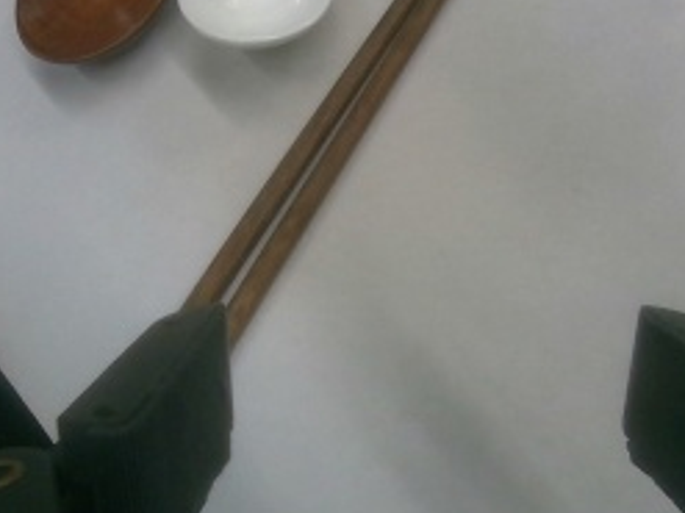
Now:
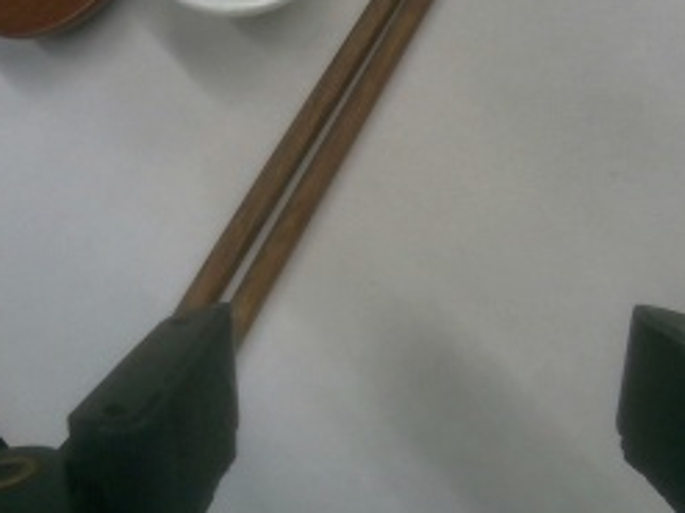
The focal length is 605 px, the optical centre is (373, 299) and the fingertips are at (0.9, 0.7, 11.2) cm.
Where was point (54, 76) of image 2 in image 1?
[92, 97]
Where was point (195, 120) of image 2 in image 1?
[212, 137]
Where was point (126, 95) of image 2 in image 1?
[153, 114]
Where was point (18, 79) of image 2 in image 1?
[61, 99]
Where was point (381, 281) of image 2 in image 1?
[372, 279]
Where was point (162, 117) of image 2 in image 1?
[183, 134]
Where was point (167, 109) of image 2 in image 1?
[188, 127]
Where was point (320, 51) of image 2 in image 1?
[323, 79]
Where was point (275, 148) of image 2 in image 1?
[281, 160]
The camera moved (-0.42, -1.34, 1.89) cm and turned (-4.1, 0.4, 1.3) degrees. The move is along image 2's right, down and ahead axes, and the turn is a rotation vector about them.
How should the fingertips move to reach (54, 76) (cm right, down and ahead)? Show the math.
In image 1: (92, 97)
Lens distortion: small
Without the rotation = (92, 97) rotated by (4.1, -0.4, -1.3) degrees = (74, 54)
Disparity in y = 54 - 76 = -22 px
Pixels from centre = 54 - 299 = -245 px
Depth = (focal length × move down - pixels from centre × move ahead) / disparity = (605 × (-1.34) - (-245) × 1.89) / (-22) = (-810.7 - (-463.05)) / (-22) = -347.65 / (-22) = 15.8 cm
Right of the camera = (x - centre x) × depth / focal length = (54 - 373) × 15.8 / 605 = -8.3 cm
Down from the camera = (y - centre y) × depth / focal length = (76 - 299) × 15.8 / 605 = -5.8 cm
Offset = (right, down, depth) - fingertips = (-8.3, -5.8, 15.8) - (0.9, 0.7, 11.2) = (-9.2, -6.5, 4.6) cm
Between the fingers? no
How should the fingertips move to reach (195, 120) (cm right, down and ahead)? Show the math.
In image 1: (212, 137)
Lens distortion: small
Without the rotation = (212, 137) rotated by (4.1, -0.4, -1.3) degrees = (200, 93)
Disparity in y = 93 - 120 = -27 px
Pixels from centre = 93 - 299 = -206 px
Depth = (focal length × move down - pixels from centre × move ahead) / disparity = (605 × (-1.34) - (-206) × 1.89) / (-27) = (-810.7 - (-389.34)) / (-27) = -421.36 / (-27) = 15.6 cm
Right of the camera = (x - centre x) × depth / focal length = (195 - 373) × 15.6 / 605 = -4.6 cm
Down from the camera = (y - centre y) × depth / focal length = (120 - 299) × 15.6 / 605 = -4.6 cm
Offset = (right, down, depth) - fingertips = (-4.6, -4.6, 15.6) - (0.9, 0.7, 11.2) = (-5.5, -5.3, 4.4) cm
Between the fingers? no
